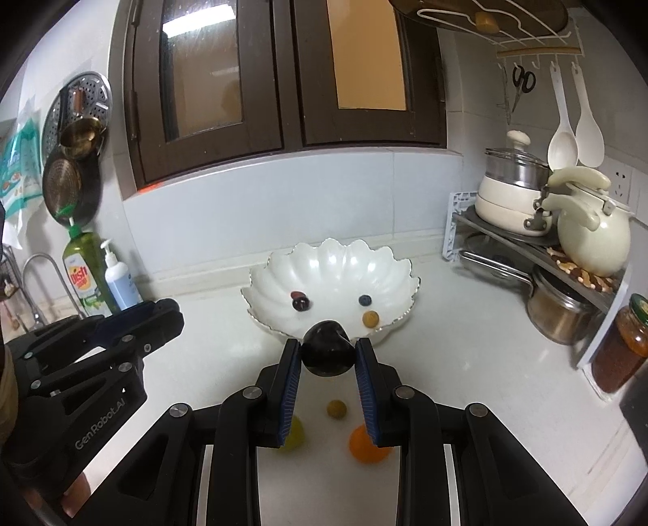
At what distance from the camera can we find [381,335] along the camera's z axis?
309 mm

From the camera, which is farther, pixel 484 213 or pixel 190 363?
pixel 484 213

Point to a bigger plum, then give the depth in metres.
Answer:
(328,348), 0.115 metres

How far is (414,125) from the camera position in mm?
489

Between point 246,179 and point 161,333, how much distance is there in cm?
38.9

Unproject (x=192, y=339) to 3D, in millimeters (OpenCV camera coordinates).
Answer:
(-242, 109, 391)

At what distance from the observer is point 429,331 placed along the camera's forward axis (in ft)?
1.218

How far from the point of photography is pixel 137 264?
47.1 centimetres

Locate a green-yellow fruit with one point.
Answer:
[293, 435]

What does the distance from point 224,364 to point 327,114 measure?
1.699ft

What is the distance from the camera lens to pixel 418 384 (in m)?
0.292

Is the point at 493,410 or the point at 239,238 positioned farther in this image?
the point at 239,238

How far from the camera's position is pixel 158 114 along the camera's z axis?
36.8 centimetres

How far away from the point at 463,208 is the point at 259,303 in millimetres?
459

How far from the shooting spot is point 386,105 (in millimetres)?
472

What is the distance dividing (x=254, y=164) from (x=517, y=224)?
49.4cm

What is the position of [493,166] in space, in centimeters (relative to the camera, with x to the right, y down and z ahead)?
(31.1, -20.9, 35.9)

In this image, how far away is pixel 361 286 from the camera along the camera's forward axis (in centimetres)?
47.5

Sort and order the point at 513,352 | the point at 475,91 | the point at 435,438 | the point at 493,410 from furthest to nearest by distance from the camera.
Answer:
the point at 475,91 > the point at 513,352 > the point at 493,410 > the point at 435,438
